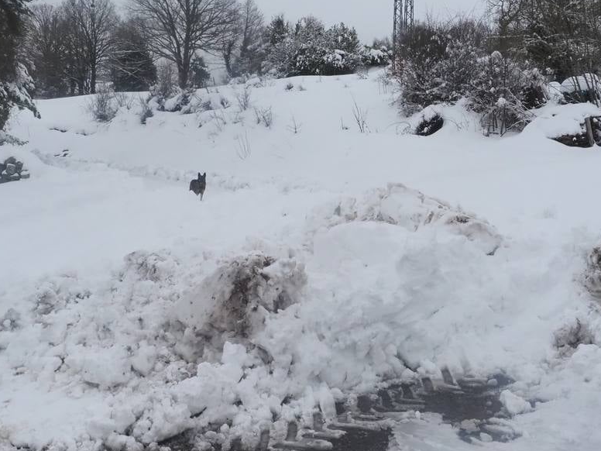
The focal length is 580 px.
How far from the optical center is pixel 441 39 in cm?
1872

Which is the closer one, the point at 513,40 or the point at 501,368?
the point at 501,368

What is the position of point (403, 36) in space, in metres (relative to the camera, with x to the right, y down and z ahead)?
(3.83, -7.02, 21.32)

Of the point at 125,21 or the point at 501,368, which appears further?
the point at 125,21

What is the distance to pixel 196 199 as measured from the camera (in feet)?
29.6

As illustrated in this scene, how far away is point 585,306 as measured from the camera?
5026mm

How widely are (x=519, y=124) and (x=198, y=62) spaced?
1828 centimetres

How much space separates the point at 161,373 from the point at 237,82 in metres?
22.8

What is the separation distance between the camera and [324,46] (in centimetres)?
2887

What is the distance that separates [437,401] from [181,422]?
5.82 ft

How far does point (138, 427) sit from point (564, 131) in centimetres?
1168

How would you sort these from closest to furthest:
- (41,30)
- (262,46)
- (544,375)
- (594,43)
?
1. (544,375)
2. (594,43)
3. (41,30)
4. (262,46)

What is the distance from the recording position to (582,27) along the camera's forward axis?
47.8ft

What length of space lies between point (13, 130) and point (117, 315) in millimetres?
19525

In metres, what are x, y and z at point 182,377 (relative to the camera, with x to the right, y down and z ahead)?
(-0.87, 1.11, 4.26)

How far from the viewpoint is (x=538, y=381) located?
4285 millimetres

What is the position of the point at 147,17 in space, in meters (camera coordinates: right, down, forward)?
(-6.42, -8.73, 23.85)

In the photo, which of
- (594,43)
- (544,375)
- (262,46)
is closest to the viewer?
(544,375)

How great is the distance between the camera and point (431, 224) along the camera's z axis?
5853 millimetres

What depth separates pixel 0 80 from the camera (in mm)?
17763

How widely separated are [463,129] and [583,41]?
11.5ft

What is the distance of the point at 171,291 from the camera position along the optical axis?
204 inches
